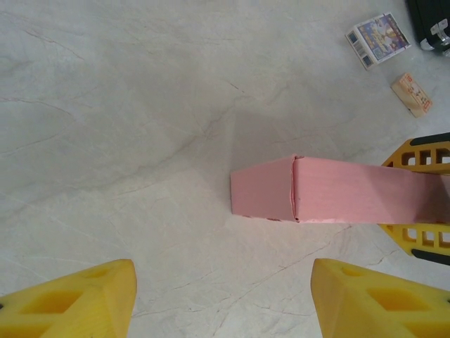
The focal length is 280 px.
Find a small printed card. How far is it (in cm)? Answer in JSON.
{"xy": [377, 39], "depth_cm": 37.3}
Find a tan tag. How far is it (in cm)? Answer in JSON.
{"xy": [413, 95], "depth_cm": 37.8}
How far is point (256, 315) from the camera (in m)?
0.248
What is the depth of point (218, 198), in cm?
26.1
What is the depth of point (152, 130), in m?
0.254
